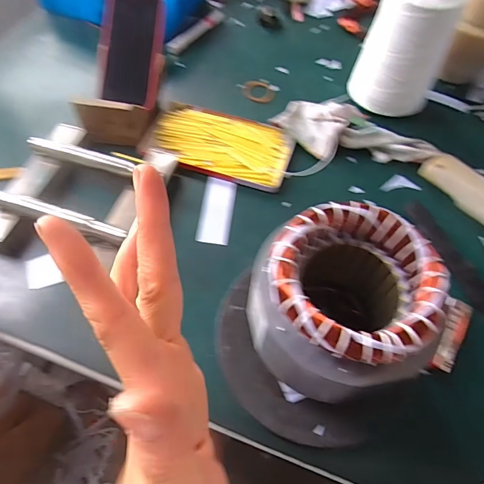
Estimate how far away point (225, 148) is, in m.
0.53
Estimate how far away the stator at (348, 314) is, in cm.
33.7
